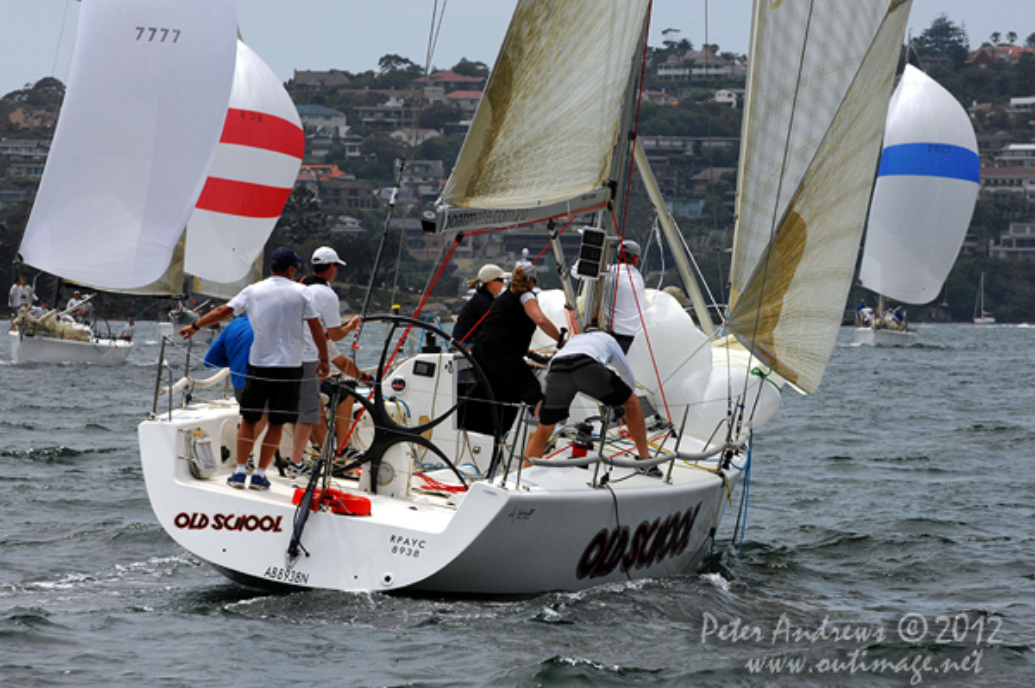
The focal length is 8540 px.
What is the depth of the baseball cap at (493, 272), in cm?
6630.0
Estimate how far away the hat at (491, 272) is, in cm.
6630.0
